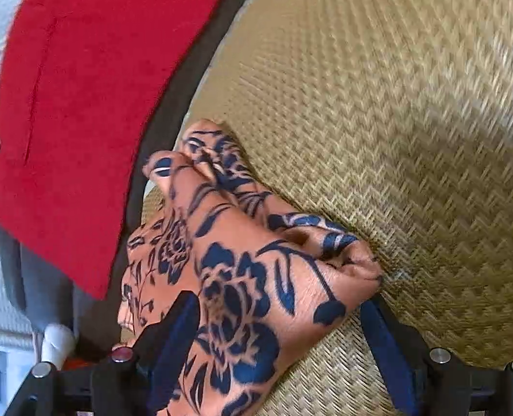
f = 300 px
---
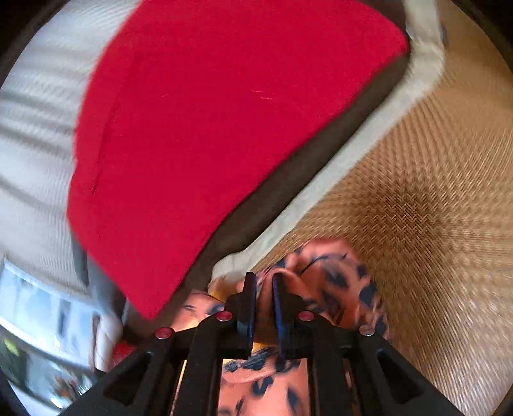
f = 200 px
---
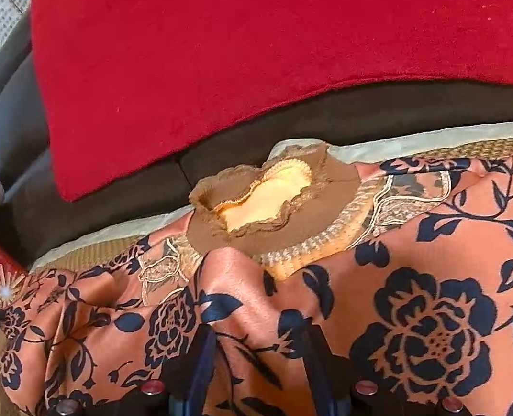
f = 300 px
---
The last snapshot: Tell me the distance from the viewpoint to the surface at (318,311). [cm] 15.1 centimetres
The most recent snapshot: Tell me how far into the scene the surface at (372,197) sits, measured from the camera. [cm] 19.9 centimetres
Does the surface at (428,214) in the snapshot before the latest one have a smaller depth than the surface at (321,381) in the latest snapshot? no
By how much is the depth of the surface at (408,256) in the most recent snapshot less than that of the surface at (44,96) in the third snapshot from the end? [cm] 33.7 centimetres
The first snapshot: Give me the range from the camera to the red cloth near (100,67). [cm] 45.5 centimetres
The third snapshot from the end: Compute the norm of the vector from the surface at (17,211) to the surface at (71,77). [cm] 40.3 centimetres
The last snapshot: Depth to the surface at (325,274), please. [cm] 16.5 centimetres
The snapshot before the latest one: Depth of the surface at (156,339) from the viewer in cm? 6.3 centimetres
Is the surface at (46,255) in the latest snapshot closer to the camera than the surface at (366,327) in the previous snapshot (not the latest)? no
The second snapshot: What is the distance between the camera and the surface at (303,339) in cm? 6.9 centimetres
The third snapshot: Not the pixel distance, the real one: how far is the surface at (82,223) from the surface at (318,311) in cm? 50.6 centimetres
